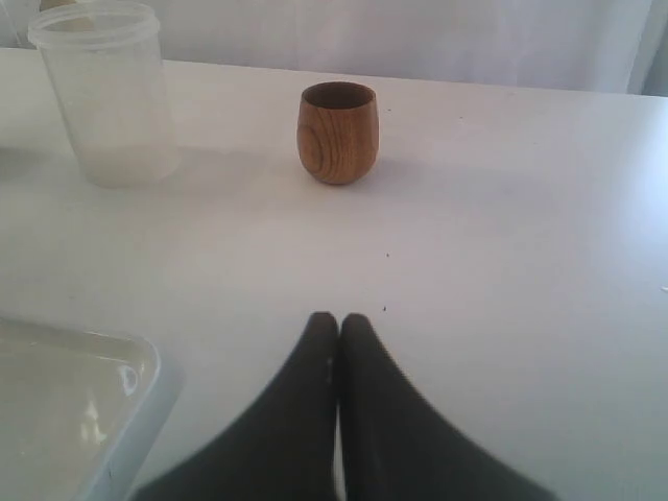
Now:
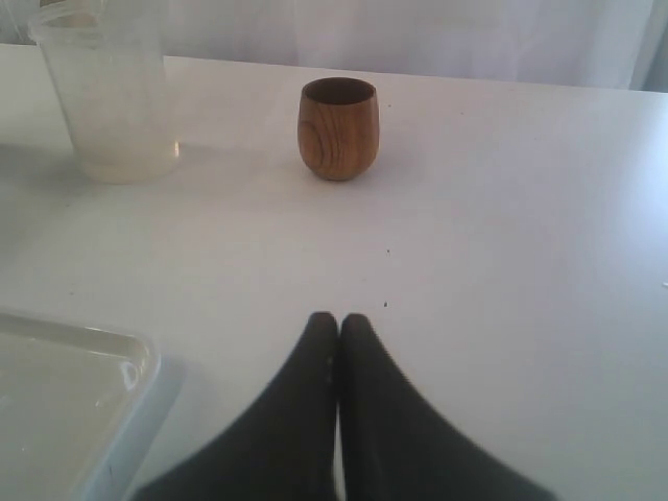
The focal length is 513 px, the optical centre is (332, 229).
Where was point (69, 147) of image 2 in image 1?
[68, 151]
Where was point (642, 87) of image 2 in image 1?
[641, 91]
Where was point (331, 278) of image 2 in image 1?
[330, 281]
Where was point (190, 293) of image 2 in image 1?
[189, 297]
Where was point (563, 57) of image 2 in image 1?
[562, 61]
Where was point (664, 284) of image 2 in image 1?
[663, 288]
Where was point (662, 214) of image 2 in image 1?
[661, 218]
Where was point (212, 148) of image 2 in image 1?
[212, 152]
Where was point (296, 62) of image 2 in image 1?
[296, 65]
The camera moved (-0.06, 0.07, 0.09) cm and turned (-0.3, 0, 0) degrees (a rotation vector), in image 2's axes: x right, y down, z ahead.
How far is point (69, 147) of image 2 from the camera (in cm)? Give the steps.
Same point in image 1: (68, 151)
Lens distortion: small
Corrected for the turn = (68, 151) rotated by (0.3, 0, 0) degrees = (68, 148)
Disparity in x = 68 - 69 = -1 px, too small to triangulate
Estimated depth ≈ 56.1 cm
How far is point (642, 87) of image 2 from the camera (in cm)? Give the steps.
Same point in image 1: (641, 91)
Lens distortion: small
Corrected for the turn = (641, 91) rotated by (0.3, 0, 0) degrees = (641, 88)
Disparity in x = 641 - 642 = -1 px, too small to triangulate
Estimated depth ≈ 73.1 cm
